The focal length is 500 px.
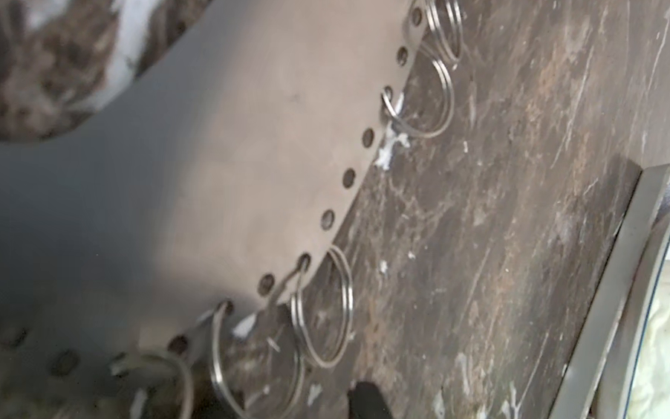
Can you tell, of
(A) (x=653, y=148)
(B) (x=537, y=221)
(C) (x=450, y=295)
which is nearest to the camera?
(C) (x=450, y=295)

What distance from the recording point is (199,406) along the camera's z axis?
0.314ft

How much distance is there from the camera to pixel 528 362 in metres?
0.26

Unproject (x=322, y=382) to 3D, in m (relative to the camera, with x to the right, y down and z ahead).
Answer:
(-0.004, 0.037, 0.126)

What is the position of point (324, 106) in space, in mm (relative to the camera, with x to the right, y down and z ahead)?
(-2, -20, 102)

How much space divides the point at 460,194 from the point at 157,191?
106 millimetres

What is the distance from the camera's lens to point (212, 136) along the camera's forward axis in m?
0.08

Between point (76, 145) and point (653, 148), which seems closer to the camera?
point (76, 145)

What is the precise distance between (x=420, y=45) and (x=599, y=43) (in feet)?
0.52

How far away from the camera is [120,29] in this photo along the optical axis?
0.214 feet

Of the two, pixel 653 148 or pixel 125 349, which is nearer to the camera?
pixel 125 349

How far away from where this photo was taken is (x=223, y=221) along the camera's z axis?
0.09 meters

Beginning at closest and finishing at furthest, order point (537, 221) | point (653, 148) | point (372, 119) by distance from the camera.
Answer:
point (372, 119), point (537, 221), point (653, 148)

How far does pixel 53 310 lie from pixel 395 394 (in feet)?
0.36

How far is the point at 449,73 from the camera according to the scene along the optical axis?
13.8 cm

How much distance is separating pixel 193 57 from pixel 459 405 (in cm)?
16.7

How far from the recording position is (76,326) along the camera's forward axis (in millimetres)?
73

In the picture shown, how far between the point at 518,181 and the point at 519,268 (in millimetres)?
40

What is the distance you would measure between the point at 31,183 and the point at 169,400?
0.148 ft

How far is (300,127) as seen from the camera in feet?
0.32

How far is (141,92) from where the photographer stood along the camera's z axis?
70mm

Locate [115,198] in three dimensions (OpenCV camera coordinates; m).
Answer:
(-0.033, -0.002, 0.072)

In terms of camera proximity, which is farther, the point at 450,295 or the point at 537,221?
the point at 537,221
